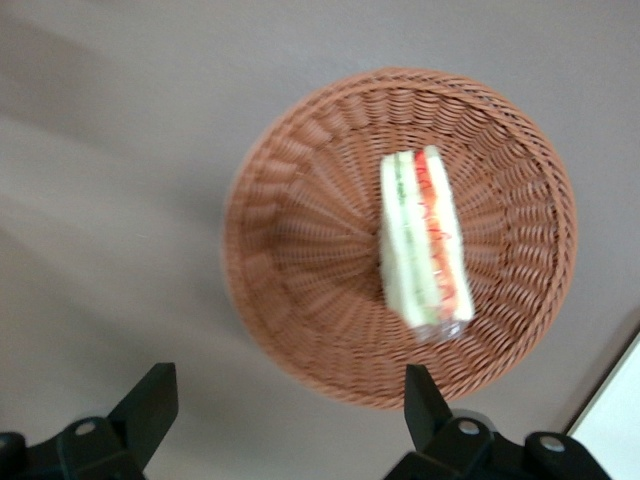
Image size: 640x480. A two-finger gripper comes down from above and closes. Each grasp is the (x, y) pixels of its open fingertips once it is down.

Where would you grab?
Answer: [[370, 249], [482, 251]]

